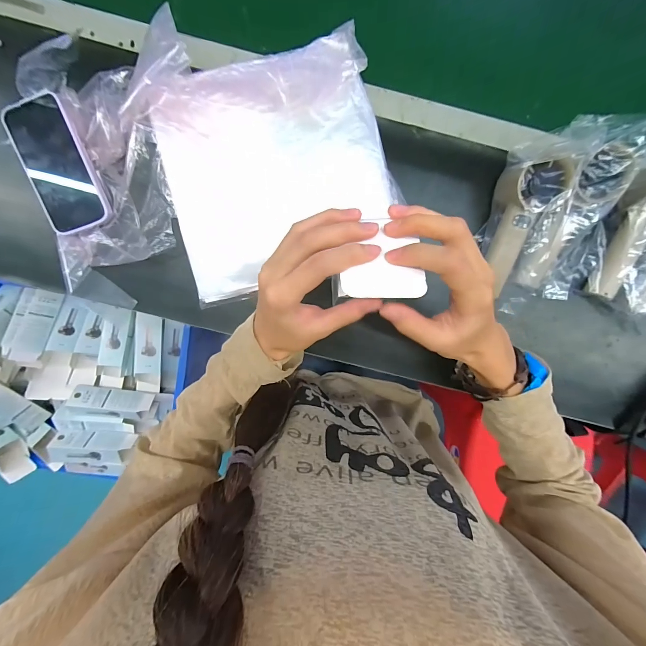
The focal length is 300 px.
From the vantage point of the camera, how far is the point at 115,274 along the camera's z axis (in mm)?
388

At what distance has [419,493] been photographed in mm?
238

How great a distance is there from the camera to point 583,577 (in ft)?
0.741

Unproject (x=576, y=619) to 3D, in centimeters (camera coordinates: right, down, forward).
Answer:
(16.5, 19.3, 19.7)

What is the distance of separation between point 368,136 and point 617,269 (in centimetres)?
33.6

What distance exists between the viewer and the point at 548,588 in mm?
221

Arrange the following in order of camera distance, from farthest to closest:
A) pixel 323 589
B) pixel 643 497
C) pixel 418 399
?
1. pixel 643 497
2. pixel 418 399
3. pixel 323 589

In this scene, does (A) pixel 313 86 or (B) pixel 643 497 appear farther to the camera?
(B) pixel 643 497

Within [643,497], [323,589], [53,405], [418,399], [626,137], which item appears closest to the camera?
[323,589]

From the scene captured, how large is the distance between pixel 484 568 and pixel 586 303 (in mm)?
359

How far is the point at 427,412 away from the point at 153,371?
2.181 ft

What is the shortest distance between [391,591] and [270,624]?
6.9cm

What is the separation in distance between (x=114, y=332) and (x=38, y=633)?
740 mm

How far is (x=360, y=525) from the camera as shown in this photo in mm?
208

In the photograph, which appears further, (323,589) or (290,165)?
(290,165)

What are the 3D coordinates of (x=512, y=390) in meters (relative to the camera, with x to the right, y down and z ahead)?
(0.175, 0.062, 0.279)

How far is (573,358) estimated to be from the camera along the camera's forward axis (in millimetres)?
411

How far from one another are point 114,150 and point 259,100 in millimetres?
182

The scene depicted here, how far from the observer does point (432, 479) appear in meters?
0.256

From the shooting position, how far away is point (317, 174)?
0.359 m

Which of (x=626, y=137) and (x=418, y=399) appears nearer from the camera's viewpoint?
(x=626, y=137)

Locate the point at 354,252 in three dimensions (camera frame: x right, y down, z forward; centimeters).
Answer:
(2.1, -4.6, 20.0)

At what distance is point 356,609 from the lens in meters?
0.166
